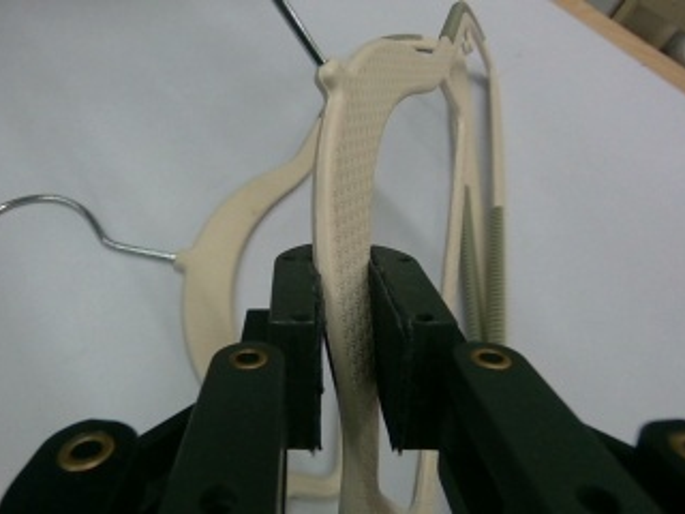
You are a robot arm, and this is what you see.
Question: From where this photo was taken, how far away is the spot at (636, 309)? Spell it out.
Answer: twenty-three centimetres

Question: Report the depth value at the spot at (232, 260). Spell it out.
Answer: nineteen centimetres

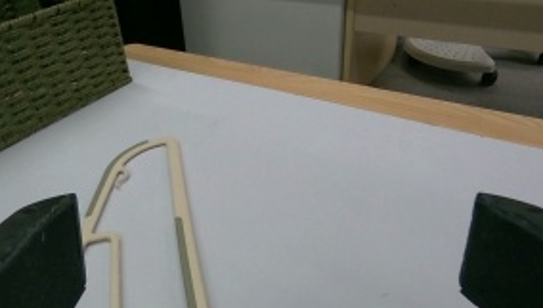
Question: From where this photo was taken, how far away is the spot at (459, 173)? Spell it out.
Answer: thirty-seven centimetres

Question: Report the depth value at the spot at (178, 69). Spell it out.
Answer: sixty-three centimetres

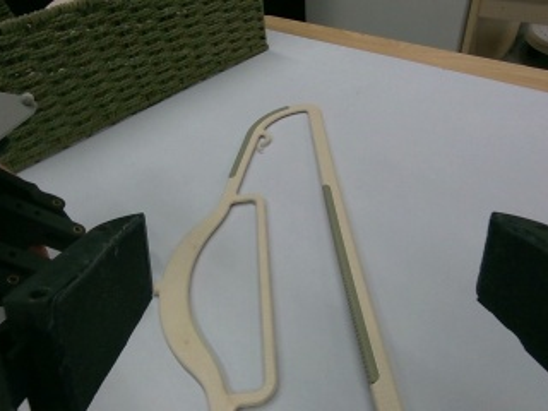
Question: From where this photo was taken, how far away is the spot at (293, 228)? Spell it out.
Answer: twenty-seven centimetres

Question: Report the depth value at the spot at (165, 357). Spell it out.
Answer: twenty-one centimetres

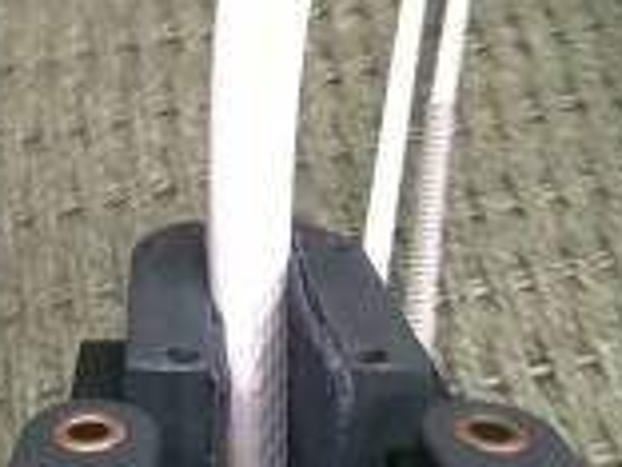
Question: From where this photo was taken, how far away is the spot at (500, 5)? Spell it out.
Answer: twenty-nine centimetres

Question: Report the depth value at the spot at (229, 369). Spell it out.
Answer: nine centimetres

